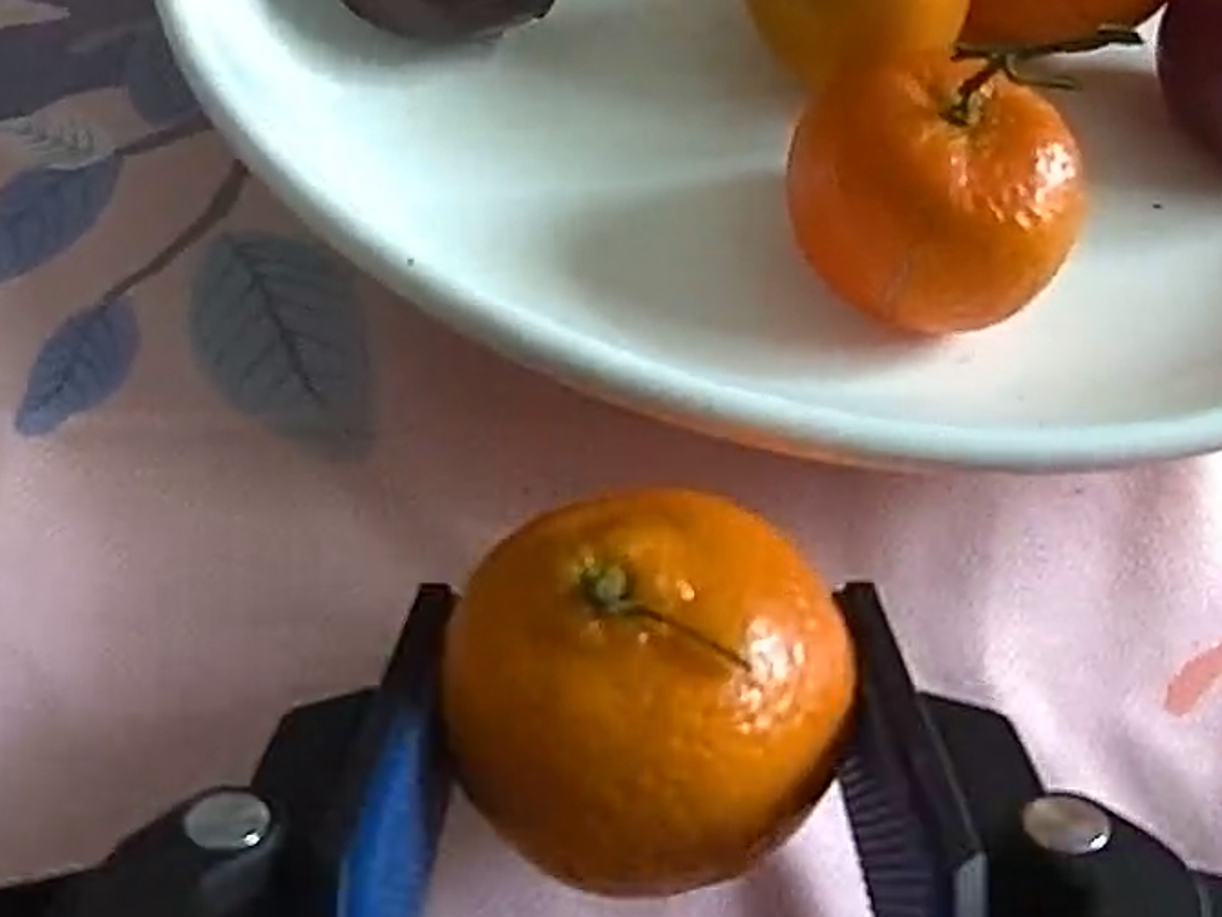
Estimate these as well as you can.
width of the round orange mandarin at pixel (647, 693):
3.9cm.
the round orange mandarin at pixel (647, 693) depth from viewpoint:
9.2cm.
